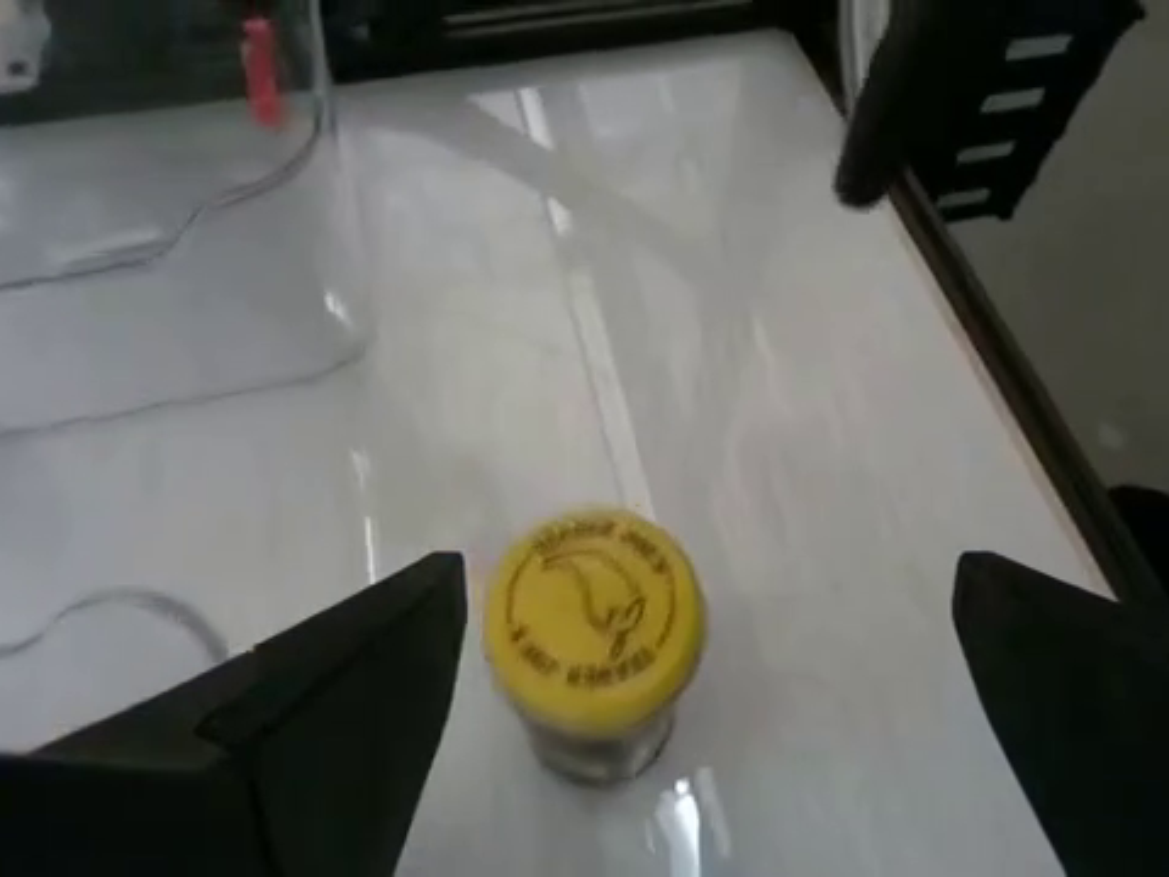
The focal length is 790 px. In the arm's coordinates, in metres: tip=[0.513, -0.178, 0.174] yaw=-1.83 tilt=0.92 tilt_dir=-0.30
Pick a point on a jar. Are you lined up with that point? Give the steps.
Jar: at (595, 619)
Spot straight below the gripper: (676, 706)
Gap right in the picture ~ -0.018 m
Gap up in the picture ~ 0.016 m
Picture right, in the arm's axes = (cos(yaw), sin(yaw)) = (cos(-1.83), sin(-1.83)) = (-0.256, -0.967)
Picture up, in the arm's axes = (-sin(yaw), cos(yaw)) = (0.967, -0.256)
Move = gap right * picture right + gap up * picture up = -0.018 * (-0.256, -0.967) + 0.016 * (0.967, -0.256) = (0.020, 0.013) m
New position = tip + move = (0.513, -0.178) + (0.020, 0.013) = (0.533, -0.165) m
Length of the move = sqrt(0.020**2 + 0.013**2) = 0.024 m
Lined up (within 0.02 m)? 0.024 >= 0.02, so no
